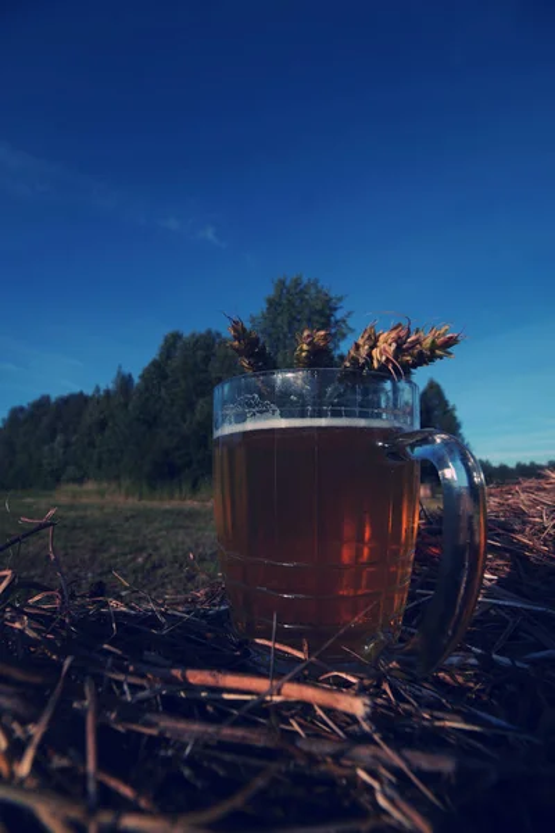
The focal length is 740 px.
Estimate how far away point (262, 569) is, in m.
0.34
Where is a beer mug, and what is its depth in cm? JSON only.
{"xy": [339, 517], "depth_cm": 33.8}
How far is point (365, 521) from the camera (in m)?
0.34
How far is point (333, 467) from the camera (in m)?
0.34
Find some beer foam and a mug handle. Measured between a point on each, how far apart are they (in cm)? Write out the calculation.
Beer foam: pixel (304, 424), depth ≈ 34.7 cm
Mug handle: pixel (455, 546), depth ≈ 30.0 cm
Offset in the image plane ≈ 7.7 cm
Depth offset = 34.7 − 30.0 = 4.7 cm
Distance = √(offset in the image plane² + depth offset²) = √(7.7² + 4.7²) = 9.0 cm
